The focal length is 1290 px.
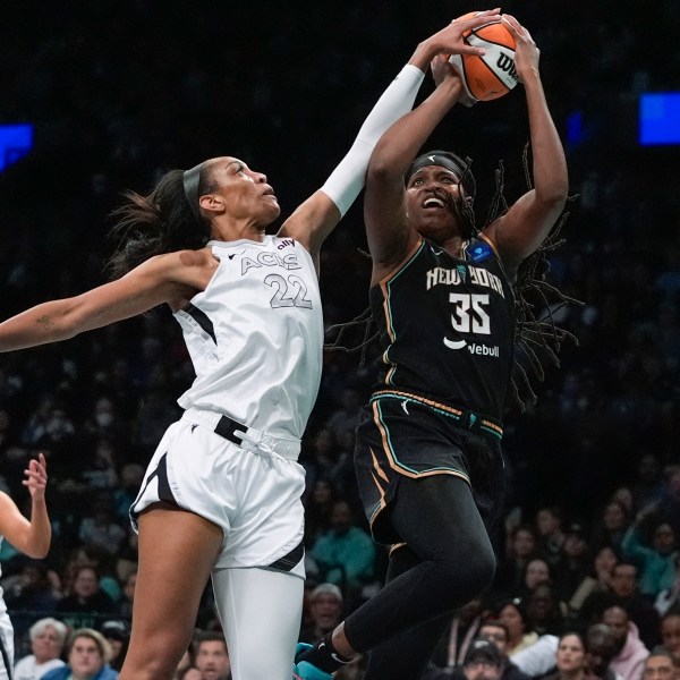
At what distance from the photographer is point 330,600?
27.6 ft

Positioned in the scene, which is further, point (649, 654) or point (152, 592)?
point (649, 654)

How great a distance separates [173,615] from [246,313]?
0.94 meters

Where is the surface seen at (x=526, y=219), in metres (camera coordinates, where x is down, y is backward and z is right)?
(-0.42, -4.51, 0.65)

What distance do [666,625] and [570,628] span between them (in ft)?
1.91

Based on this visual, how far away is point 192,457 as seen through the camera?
383cm

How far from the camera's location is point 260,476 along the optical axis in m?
3.86

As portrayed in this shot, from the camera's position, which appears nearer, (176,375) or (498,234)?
(498,234)

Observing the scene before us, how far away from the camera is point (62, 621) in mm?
8406

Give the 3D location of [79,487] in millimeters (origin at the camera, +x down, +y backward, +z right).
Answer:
(1218, -10656, -2142)

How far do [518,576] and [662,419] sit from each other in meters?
2.29

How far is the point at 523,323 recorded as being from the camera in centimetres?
498

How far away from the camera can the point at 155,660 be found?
11.9ft

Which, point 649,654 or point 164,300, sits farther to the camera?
point 649,654

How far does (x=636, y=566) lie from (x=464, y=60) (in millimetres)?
5310

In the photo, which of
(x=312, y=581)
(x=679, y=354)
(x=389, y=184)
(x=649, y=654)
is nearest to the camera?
(x=389, y=184)

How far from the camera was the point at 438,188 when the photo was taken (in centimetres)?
459

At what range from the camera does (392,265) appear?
444 cm

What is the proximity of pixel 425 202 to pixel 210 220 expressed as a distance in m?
0.78

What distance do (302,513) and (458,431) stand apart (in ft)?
2.15

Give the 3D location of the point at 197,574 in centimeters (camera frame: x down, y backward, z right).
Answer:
(67, -369, -41)

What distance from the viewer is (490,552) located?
4.03m

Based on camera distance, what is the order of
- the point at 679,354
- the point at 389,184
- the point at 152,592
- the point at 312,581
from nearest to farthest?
the point at 152,592
the point at 389,184
the point at 312,581
the point at 679,354
